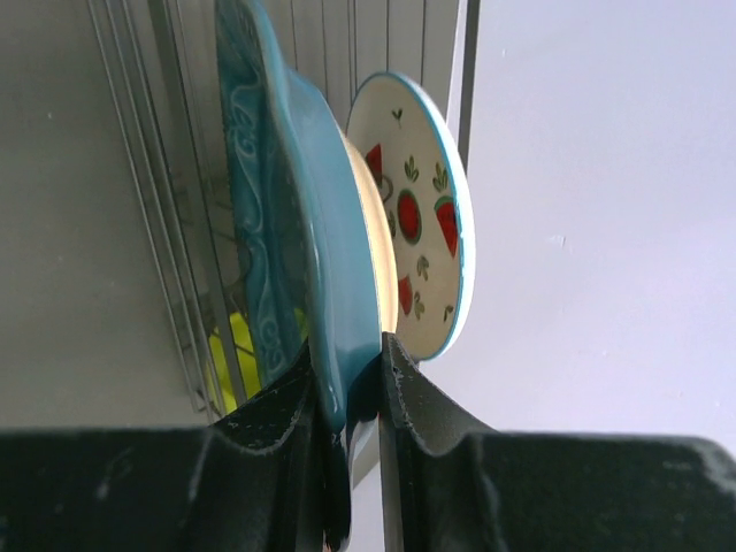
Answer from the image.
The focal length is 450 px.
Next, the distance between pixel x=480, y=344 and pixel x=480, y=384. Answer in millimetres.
72
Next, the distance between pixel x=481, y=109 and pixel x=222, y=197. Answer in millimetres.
374
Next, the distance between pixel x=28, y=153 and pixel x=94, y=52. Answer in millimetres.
64
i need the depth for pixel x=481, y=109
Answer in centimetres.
56.3
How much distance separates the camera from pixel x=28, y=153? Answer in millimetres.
225
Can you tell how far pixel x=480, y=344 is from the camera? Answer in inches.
26.8
